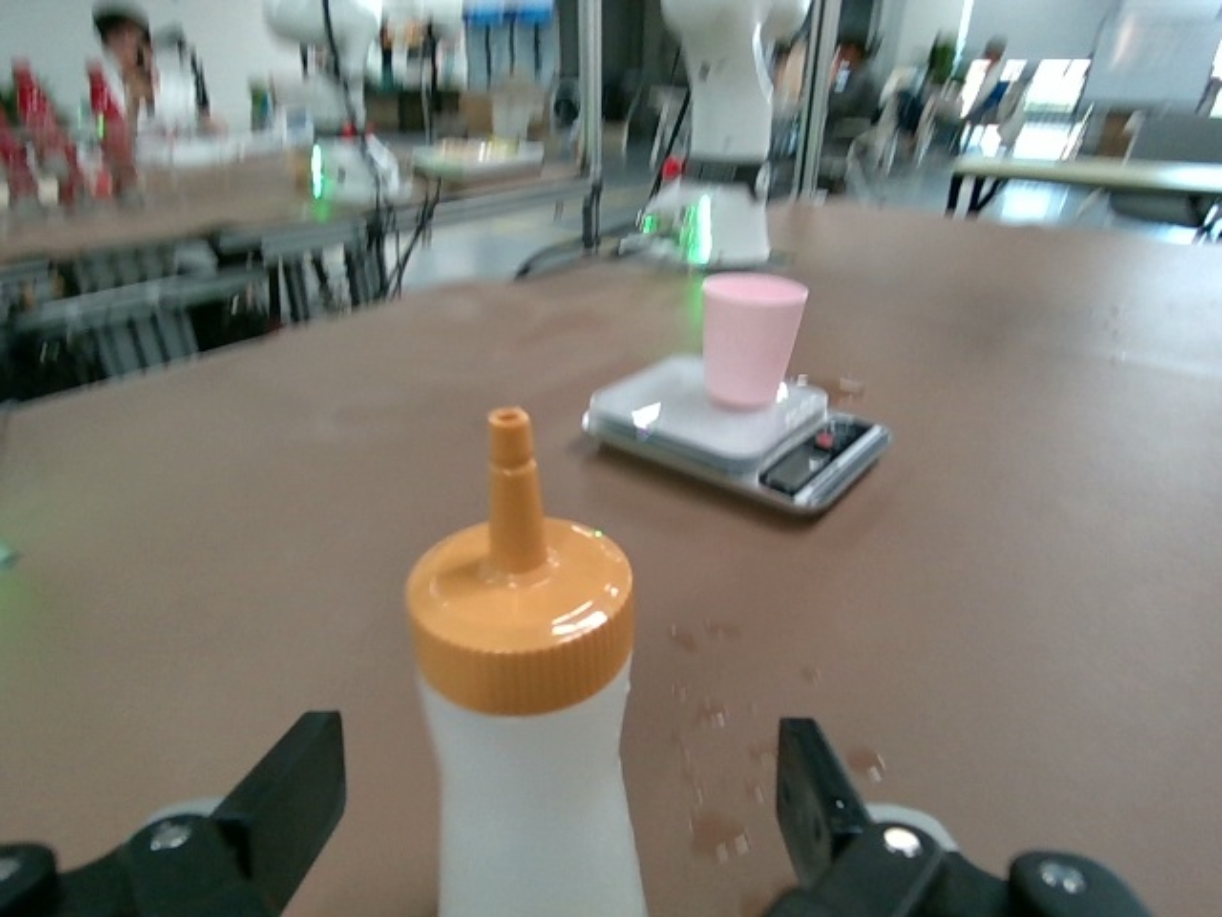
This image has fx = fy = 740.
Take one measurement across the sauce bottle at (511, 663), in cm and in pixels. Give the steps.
Real span ≈ 4.9 cm
Edge pixels: (417, 667), (631, 659)
Span in the image = √((631 − 417)² + (667 − 659)²) = 214 px
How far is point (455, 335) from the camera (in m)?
0.809
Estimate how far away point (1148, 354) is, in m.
0.792
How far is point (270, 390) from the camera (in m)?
0.671
